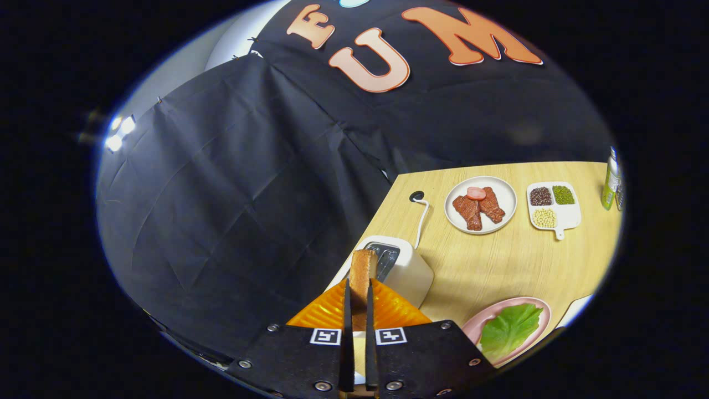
Say the depth of the toasted bread slice near (363, 274). Measure in millimetres. Approx. 148mm
Give the depth of the spot at (489, 243) relative to the camera. Measure in millimetres. Approx. 354mm
For my depth test, please say which of the white plate near (507, 213) and the wooden table near (498, 266) is the farther object. The white plate
The white toaster near (407, 271) is less than 400mm from camera, true? (yes/no) Yes
Depth of the spot at (391, 149) from the viewer? Measure in millimetres. Approx. 1001mm
